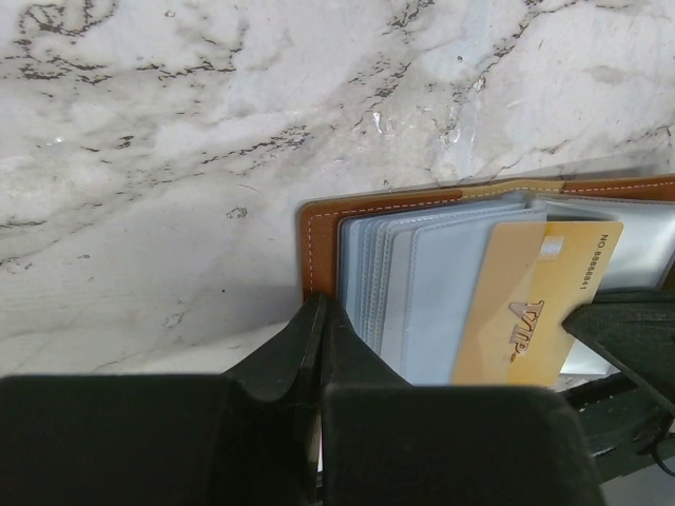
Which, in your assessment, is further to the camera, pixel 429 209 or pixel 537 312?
pixel 537 312

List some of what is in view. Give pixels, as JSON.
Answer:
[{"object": "fanned blue-grey clear pockets", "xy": [422, 294]}]

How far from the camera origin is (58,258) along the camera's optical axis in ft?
0.380

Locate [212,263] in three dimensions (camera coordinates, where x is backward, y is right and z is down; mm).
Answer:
(-132, -41, 2)

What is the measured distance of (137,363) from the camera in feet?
0.465

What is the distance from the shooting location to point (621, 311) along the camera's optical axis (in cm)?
16.0

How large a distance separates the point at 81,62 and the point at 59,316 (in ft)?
0.243

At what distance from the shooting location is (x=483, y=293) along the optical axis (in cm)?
15.7

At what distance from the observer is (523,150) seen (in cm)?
15.0

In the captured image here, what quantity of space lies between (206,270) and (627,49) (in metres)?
0.163

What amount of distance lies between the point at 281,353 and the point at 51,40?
0.285ft

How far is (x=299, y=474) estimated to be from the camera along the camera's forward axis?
69 mm

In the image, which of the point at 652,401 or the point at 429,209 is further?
the point at 652,401

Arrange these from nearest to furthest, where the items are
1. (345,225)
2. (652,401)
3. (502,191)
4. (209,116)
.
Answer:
(209,116), (345,225), (502,191), (652,401)

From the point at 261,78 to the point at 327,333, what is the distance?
0.070 metres

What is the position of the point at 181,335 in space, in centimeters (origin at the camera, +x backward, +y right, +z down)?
(-14.2, -5.5, 2.7)

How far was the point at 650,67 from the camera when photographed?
15.0 cm

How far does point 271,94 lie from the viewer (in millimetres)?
113
